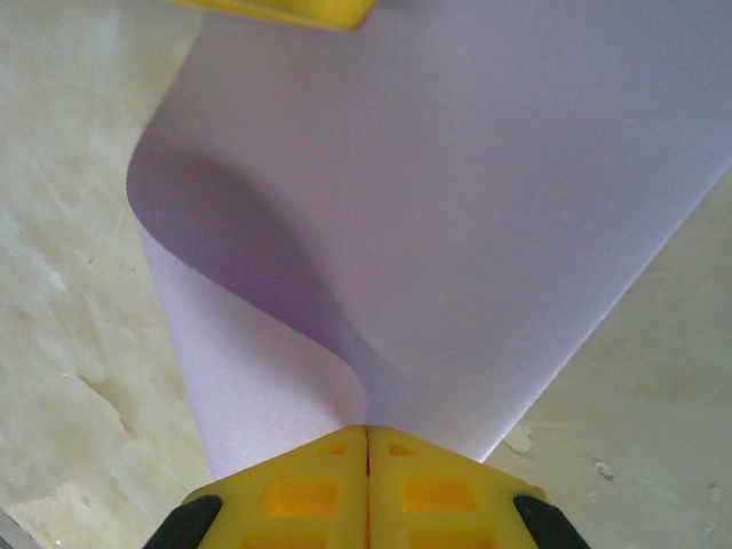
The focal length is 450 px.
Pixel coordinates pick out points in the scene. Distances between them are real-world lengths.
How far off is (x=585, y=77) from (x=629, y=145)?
13mm

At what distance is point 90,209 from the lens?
12.2cm

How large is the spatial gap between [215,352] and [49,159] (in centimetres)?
7.4

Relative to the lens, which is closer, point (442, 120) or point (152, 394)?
point (442, 120)

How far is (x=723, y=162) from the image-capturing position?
0.222 ft

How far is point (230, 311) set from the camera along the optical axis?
10.7 cm

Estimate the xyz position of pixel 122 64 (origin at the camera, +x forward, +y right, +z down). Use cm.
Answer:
(10.8, -5.9, -5.2)

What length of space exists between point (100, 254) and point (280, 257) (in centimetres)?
6.0

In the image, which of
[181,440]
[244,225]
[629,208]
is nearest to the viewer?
[629,208]

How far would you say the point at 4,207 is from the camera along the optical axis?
0.136 metres

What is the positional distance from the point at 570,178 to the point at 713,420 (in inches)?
1.86

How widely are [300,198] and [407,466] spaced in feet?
0.186

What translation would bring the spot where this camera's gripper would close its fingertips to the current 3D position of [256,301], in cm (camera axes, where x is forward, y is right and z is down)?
(1.1, -2.6, -3.0)

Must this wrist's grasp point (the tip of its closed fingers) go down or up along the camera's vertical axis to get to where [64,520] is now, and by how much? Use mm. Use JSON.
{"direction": "down", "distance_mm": 50}

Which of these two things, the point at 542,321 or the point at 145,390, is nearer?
the point at 542,321

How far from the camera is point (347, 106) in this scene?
0.290ft

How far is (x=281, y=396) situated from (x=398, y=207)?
5.1 centimetres

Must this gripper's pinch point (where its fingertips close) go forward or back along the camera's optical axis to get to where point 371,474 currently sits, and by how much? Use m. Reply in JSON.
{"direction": "back", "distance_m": 0.022}

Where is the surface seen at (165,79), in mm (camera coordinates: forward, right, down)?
(104, -47, -47)

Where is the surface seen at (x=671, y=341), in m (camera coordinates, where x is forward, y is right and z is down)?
(0.075, 0.051, 0.010)

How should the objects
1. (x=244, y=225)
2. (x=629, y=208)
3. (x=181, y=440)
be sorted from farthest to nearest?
(x=181, y=440) → (x=244, y=225) → (x=629, y=208)

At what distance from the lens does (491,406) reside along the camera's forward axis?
0.089 metres

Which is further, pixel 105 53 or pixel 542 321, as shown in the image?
pixel 105 53

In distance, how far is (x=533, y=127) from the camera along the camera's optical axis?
0.077 meters

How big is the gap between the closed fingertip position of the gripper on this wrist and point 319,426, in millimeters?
15

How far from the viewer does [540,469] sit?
8.8 centimetres

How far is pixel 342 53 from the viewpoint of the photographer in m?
0.087
